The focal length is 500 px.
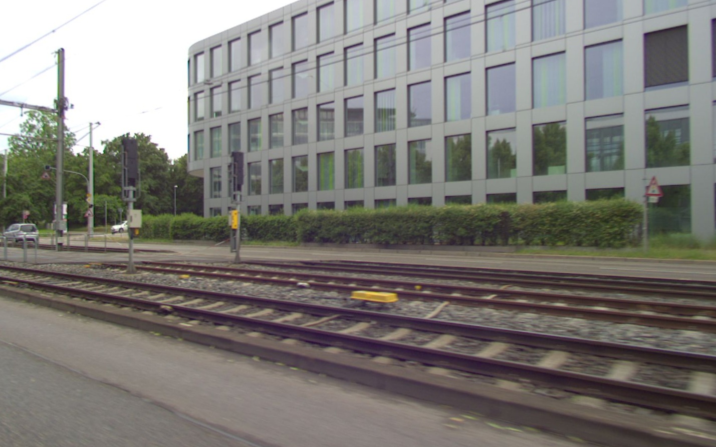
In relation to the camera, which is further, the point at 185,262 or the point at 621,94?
the point at 621,94

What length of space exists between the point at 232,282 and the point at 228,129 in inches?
1285

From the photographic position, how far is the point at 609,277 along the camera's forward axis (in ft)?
42.1

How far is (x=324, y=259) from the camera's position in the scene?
65.7ft

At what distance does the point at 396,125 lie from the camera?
32.3 m

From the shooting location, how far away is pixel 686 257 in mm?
17964

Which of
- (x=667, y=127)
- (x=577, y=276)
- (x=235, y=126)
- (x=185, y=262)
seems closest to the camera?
(x=577, y=276)

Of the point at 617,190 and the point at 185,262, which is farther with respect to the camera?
the point at 617,190

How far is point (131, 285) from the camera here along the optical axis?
36.8ft

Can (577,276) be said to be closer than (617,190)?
Yes

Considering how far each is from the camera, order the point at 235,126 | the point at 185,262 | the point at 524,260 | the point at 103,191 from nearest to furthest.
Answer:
the point at 185,262 → the point at 524,260 → the point at 235,126 → the point at 103,191

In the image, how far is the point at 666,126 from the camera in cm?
2452

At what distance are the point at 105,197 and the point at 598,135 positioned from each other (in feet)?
206

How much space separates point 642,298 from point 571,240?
12.4m

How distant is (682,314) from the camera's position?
8.25m

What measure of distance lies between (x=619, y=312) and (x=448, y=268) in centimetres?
801

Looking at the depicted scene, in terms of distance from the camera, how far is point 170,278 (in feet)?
40.2

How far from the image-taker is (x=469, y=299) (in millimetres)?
8676

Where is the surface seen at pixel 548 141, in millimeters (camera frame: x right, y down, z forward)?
(12059, -5117, 33358)

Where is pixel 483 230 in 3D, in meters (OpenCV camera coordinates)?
(5.24, 0.27, 21.88)

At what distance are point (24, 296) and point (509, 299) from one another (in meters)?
9.30

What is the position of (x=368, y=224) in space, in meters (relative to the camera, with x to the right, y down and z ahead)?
(0.48, 0.02, 25.27)

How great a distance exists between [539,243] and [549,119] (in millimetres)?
7748
